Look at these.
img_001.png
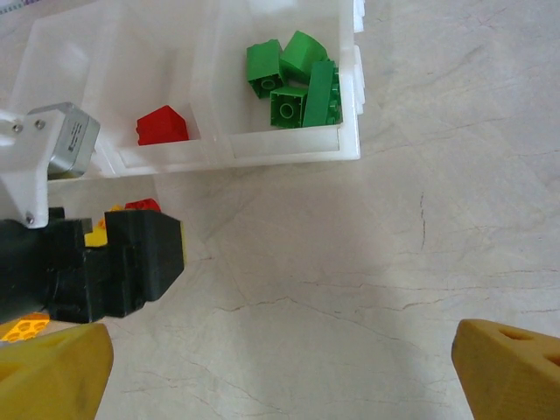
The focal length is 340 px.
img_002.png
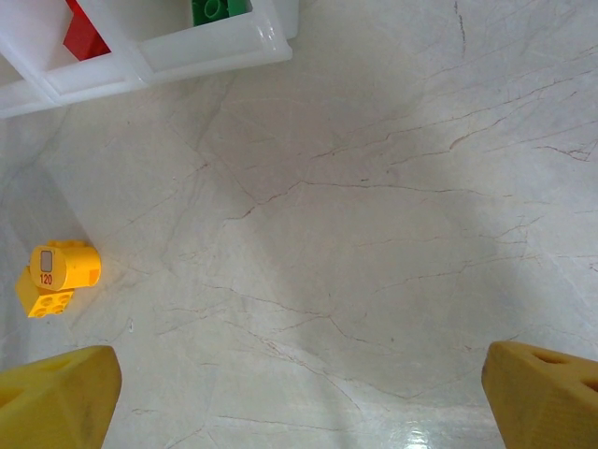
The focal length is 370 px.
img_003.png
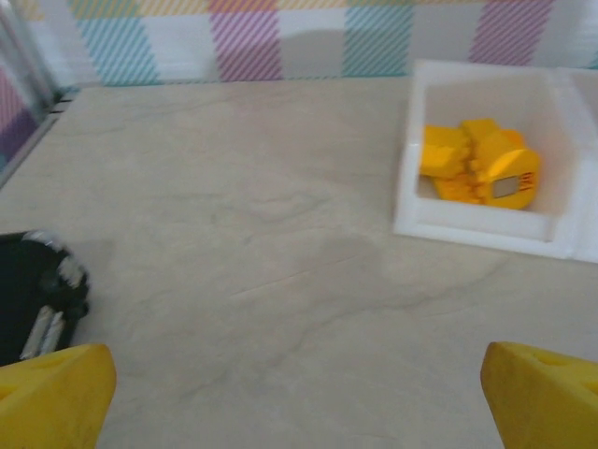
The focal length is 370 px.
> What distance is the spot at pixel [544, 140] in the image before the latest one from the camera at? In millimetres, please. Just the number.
172
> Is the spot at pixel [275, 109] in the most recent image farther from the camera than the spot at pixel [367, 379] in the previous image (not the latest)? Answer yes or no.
Yes.
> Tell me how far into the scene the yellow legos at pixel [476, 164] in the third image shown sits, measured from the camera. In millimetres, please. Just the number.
298
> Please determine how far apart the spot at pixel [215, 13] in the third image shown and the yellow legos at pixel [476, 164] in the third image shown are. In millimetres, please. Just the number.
369
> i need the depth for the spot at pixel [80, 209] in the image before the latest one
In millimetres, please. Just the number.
358
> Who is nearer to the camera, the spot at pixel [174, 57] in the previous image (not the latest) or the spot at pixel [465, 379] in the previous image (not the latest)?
spot at pixel [465, 379] in the previous image (not the latest)
